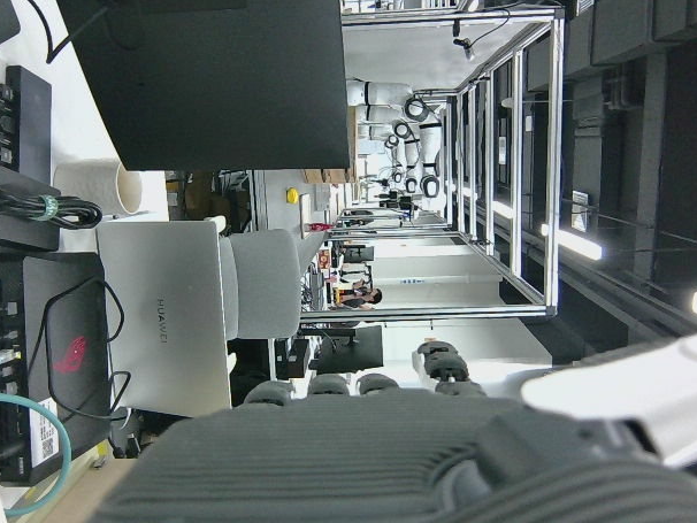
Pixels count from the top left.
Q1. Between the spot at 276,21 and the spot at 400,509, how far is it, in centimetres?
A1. ~62.0 cm

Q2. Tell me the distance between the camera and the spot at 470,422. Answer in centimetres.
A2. ~9.4 cm

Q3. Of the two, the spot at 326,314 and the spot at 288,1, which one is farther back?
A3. the spot at 326,314

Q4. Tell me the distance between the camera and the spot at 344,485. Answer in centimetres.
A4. ~8.0 cm

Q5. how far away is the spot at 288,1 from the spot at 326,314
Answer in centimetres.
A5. ~161.5 cm

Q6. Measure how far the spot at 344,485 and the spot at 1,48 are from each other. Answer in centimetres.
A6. ~73.8 cm

